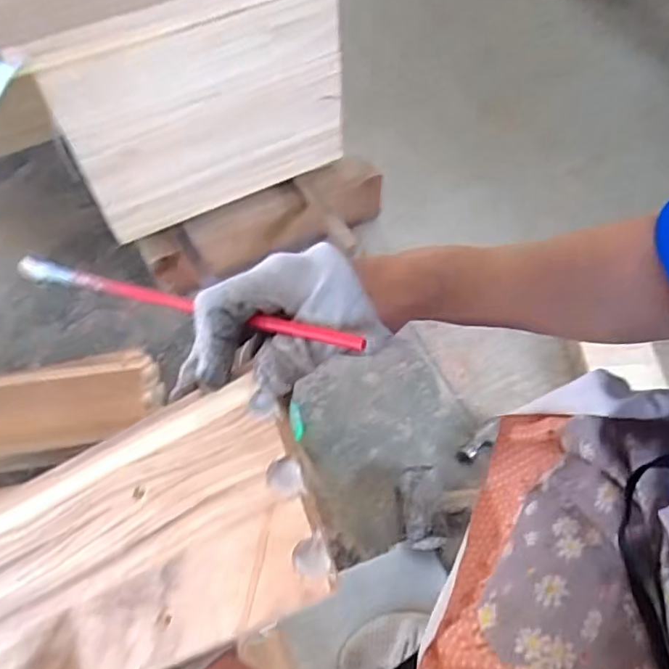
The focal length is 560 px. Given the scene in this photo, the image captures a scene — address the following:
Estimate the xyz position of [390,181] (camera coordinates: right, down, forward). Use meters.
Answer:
(0.118, -0.316, 1.188)

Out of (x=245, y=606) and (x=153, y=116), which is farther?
(x=153, y=116)

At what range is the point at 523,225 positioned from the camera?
4.563 ft

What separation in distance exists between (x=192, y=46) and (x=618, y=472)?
0.68 meters

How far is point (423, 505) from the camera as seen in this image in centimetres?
73.3

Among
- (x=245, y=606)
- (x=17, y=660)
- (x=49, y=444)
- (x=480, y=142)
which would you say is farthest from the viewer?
(x=480, y=142)

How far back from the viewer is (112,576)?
10.75 inches

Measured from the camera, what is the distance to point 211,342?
28.5 centimetres

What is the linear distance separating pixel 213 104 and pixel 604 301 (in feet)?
2.07

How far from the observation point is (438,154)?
4.112ft

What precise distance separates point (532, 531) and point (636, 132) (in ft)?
4.16

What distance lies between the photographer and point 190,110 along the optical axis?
0.79 metres

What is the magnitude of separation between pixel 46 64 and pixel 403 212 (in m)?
0.72

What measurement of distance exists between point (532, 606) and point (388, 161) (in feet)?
3.31

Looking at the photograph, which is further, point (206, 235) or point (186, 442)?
point (206, 235)

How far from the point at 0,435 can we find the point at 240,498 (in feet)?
2.11

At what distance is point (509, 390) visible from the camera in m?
0.89

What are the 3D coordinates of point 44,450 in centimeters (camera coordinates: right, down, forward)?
(-39.7, 16.1, 77.2)

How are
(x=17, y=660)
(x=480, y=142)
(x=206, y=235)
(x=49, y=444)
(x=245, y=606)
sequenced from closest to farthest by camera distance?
(x=245, y=606) → (x=17, y=660) → (x=49, y=444) → (x=206, y=235) → (x=480, y=142)

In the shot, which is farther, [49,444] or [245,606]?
[49,444]

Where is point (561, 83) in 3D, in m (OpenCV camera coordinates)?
(0.546, -0.596, 1.375)

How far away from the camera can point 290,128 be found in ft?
3.00

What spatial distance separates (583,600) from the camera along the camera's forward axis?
336 mm
